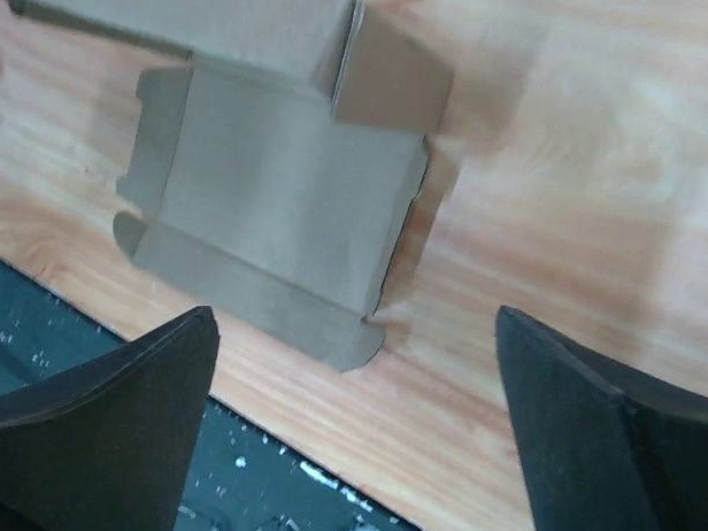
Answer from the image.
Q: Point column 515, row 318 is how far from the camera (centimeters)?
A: 12.8 centimeters
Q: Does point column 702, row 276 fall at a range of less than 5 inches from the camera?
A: no
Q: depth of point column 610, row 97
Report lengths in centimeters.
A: 16.8 centimeters
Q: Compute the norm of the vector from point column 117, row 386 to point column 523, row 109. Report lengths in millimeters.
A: 160 millimeters
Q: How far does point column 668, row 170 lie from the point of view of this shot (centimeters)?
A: 16.3 centimeters
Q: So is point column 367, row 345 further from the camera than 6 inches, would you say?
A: yes
